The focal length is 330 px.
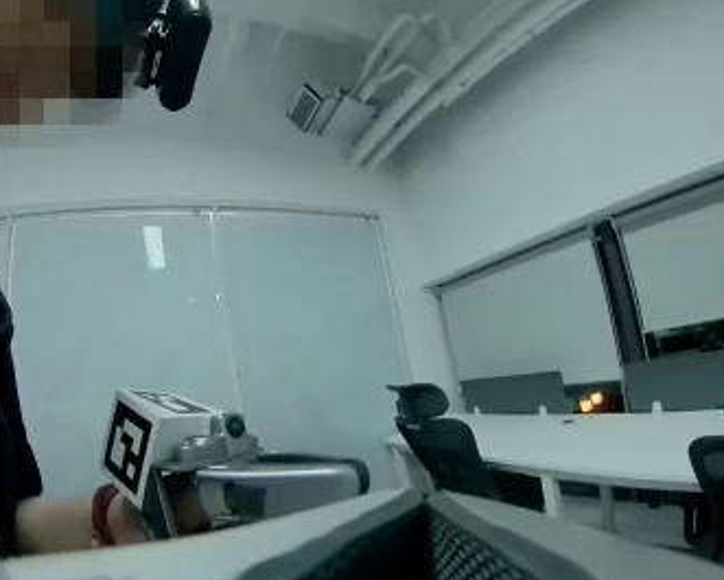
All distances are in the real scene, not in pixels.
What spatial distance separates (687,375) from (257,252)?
231.7cm

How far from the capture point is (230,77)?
219.5cm

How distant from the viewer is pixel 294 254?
212.6 centimetres

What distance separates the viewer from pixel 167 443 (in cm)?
19.6

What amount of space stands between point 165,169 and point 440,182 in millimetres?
1806

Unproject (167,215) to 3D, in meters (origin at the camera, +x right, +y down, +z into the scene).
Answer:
(-1.126, -0.437, 1.828)

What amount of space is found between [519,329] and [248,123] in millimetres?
2289

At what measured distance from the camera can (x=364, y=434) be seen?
1.996 m

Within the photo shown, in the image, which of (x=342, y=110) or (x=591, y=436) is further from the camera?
(x=342, y=110)

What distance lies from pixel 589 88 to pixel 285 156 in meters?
1.918

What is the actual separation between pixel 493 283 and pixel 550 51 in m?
1.481

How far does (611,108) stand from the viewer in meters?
1.245

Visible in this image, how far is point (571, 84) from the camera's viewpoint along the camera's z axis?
141.3cm

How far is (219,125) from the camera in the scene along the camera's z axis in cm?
210.7

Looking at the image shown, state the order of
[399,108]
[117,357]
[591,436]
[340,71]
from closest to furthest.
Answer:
[591,436] → [117,357] → [399,108] → [340,71]

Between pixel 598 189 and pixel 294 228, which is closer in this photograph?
pixel 598 189

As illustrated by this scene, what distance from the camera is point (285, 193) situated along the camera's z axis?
2.211 m

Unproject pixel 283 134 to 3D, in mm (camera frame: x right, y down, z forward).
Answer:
(-581, -1109, 2307)

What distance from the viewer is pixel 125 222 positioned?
172.1 centimetres

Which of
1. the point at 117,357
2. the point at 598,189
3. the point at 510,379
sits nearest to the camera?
the point at 598,189

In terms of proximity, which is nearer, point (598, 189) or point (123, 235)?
point (598, 189)

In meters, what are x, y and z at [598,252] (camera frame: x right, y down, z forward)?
(1.234, -0.226, 1.473)

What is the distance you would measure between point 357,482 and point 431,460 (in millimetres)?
1415
